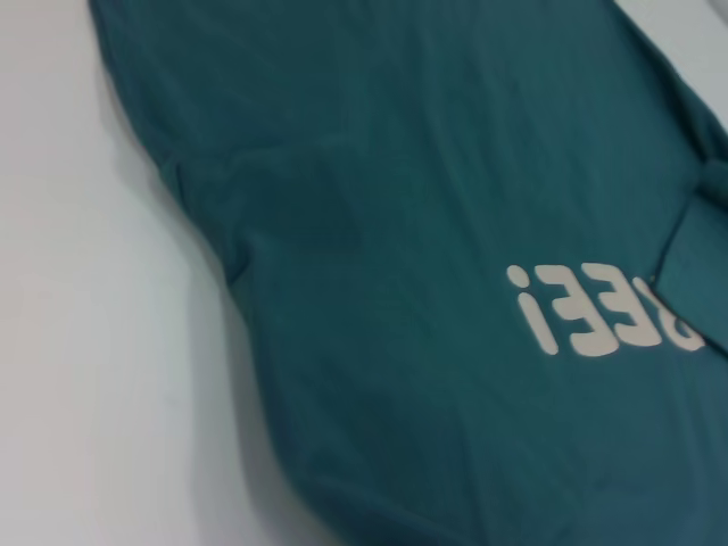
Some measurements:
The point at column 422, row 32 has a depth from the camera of 17.8 in.
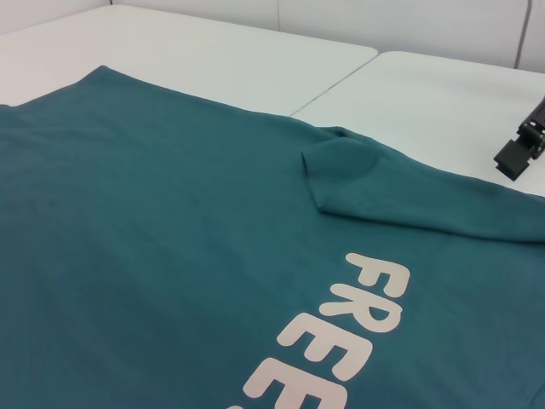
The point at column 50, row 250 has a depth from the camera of 15.4 in.
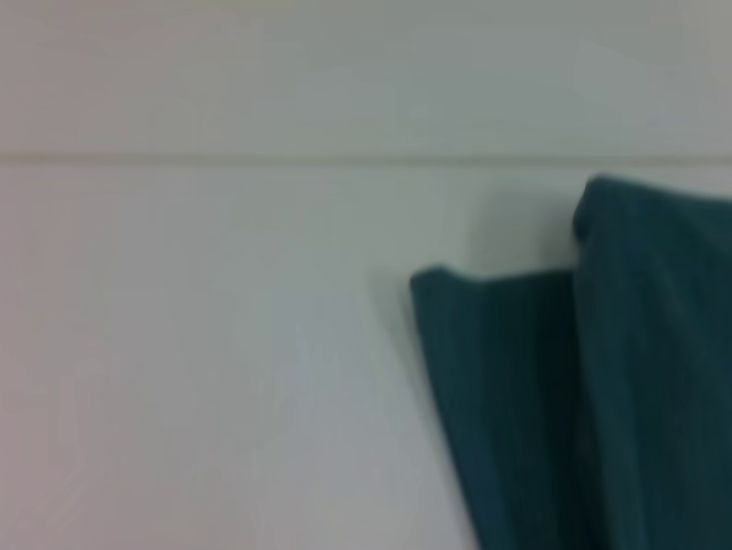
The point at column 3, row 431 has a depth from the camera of 9.2 in.
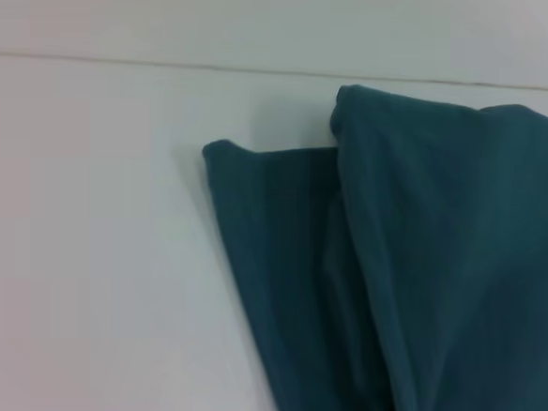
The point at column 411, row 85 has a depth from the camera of 13.3 in.
